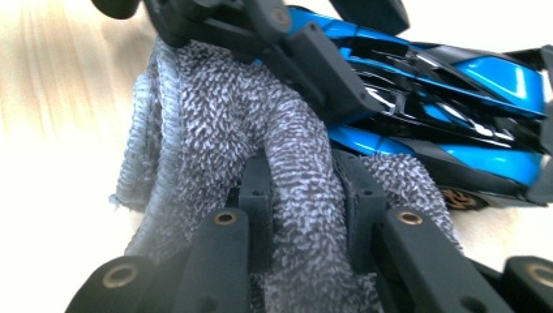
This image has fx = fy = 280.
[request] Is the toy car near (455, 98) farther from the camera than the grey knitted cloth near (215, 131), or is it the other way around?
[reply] toy car
